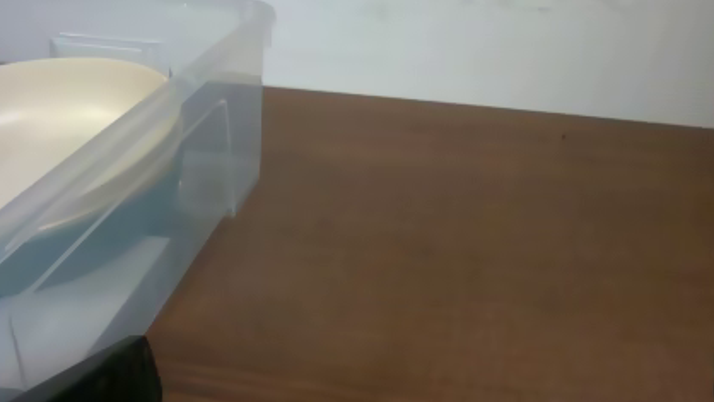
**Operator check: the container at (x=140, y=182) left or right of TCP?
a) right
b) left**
b

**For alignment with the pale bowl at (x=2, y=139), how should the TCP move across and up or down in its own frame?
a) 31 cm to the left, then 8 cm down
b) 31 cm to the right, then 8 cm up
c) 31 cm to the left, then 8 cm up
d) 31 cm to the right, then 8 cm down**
a

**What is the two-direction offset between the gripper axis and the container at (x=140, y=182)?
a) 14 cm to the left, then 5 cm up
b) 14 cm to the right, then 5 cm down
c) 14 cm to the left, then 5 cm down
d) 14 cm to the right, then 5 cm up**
c

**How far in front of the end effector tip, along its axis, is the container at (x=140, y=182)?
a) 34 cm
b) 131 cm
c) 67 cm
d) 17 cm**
d

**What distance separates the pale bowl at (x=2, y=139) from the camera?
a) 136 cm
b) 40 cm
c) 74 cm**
b

